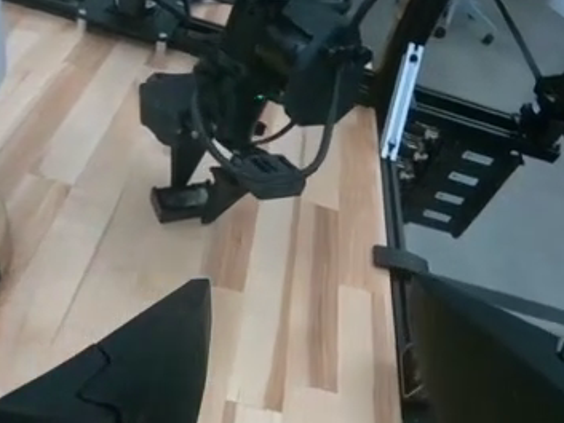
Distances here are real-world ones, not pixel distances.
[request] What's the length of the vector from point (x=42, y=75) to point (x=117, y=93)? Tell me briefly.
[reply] About 8.8cm, straight-line.
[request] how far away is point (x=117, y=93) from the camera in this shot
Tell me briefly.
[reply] About 61.8cm from the camera.
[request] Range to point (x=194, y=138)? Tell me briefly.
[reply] Looks like 42.3cm.
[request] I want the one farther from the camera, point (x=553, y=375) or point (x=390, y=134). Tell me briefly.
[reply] Looks like point (x=390, y=134).
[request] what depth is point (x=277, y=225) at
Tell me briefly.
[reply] It's 53.9cm away.
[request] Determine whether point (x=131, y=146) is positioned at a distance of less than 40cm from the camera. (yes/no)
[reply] No.
